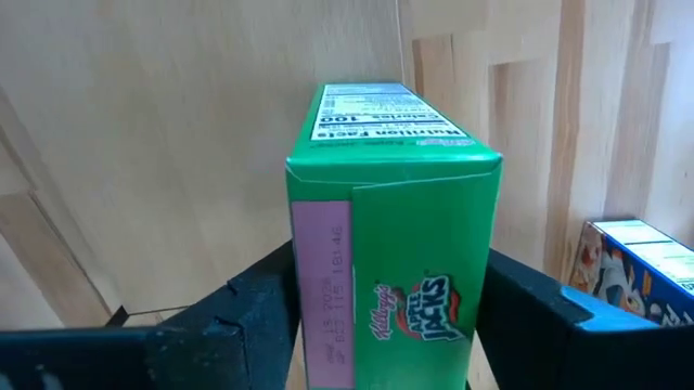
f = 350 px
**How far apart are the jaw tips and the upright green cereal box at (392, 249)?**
3.4 cm.

